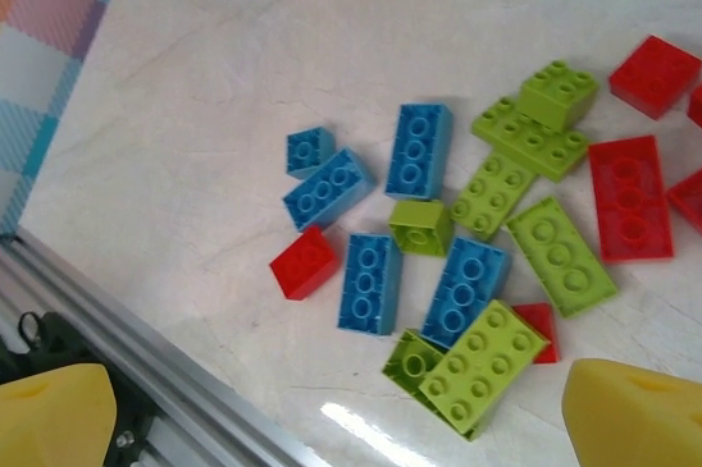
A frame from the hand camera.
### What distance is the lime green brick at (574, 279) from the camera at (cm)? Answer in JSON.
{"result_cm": 27}

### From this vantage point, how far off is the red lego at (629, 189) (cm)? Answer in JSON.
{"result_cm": 26}

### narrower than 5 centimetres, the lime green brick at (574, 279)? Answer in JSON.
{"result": true}

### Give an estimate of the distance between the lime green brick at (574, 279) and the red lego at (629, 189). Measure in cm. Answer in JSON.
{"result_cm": 6}

